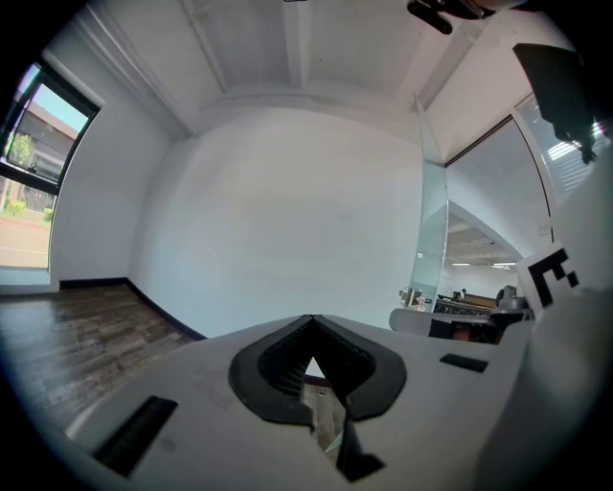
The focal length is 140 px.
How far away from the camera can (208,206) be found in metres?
1.110

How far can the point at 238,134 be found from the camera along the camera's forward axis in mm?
1165

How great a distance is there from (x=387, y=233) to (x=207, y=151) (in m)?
1.890

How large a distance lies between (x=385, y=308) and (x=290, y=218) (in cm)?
104.5

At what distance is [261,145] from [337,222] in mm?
993

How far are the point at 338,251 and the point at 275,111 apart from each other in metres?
1.572

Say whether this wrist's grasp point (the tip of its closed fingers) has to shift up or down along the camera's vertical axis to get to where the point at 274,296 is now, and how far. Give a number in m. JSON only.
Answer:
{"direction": "down", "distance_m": 0.341}

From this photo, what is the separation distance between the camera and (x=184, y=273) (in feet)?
3.504

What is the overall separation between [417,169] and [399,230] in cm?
69.3

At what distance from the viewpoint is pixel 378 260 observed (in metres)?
1.063

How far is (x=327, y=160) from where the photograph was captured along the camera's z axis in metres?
1.126

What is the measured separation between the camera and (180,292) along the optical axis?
1055 millimetres

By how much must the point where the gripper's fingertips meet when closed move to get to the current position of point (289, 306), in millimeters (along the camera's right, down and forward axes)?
(-148, 412, 929)

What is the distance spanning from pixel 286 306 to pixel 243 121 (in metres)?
1.863

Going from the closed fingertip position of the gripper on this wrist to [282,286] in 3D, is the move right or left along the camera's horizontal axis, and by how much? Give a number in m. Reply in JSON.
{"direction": "left", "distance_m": 0.204}

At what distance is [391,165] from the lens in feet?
3.680

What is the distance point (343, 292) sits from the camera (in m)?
1.045

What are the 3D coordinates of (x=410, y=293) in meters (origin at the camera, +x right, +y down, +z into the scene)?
(0.376, 0.181, 0.453)

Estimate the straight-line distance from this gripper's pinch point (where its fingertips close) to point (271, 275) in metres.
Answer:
1.007

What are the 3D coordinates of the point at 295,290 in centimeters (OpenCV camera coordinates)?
(-9.5, 33.8, 104.9)

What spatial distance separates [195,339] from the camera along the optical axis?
1.017 metres

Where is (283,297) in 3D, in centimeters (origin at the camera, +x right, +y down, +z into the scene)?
(-19.0, 40.0, 104.5)
